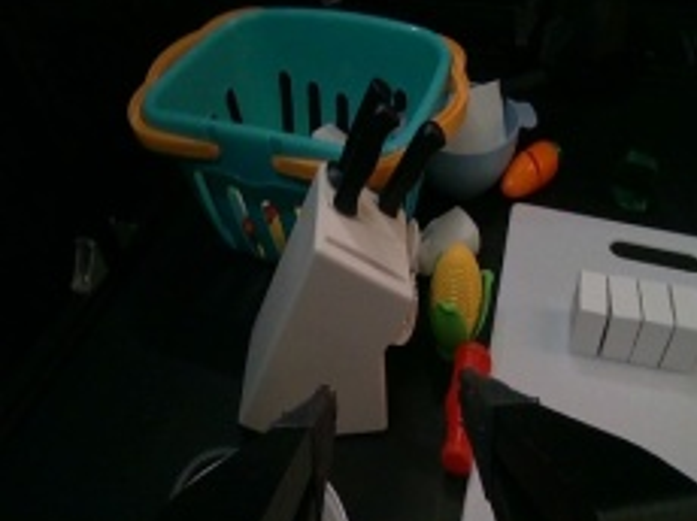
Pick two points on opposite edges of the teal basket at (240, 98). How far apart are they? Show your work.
Physical size: about 22.2 cm
Opposite edges: (192, 182), (397, 21)
Size in the image = sqrt((397 - 192)^2 + (182 - 21)^2) = 261 px
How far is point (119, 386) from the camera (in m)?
0.383
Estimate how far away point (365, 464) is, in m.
0.336
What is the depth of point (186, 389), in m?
0.380
